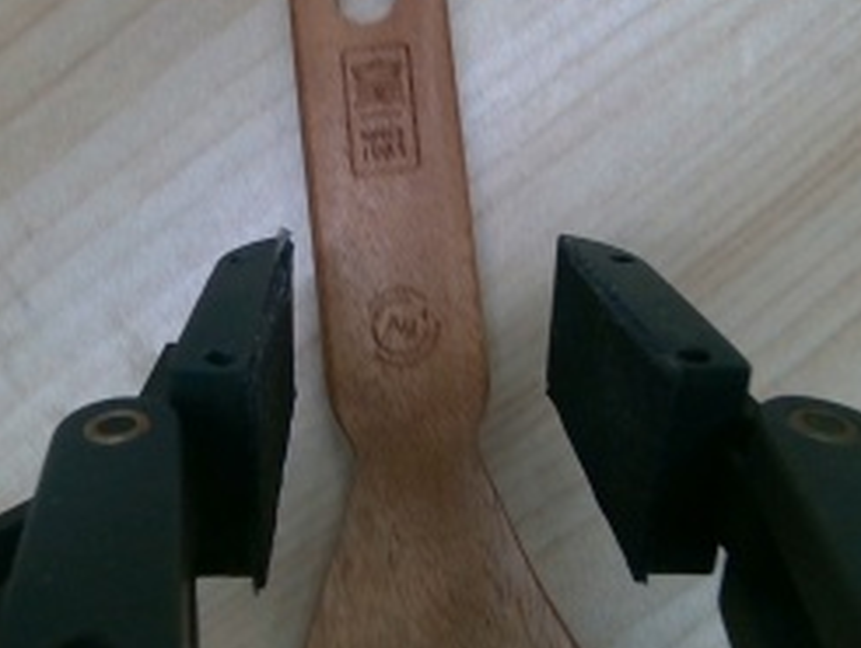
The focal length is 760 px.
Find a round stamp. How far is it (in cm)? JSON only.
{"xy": [404, 324], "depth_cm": 11.7}
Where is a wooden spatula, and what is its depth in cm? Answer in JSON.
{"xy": [435, 607], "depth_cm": 10.3}
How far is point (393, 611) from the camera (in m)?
0.114
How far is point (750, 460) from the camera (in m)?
0.068
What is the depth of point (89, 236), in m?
0.132
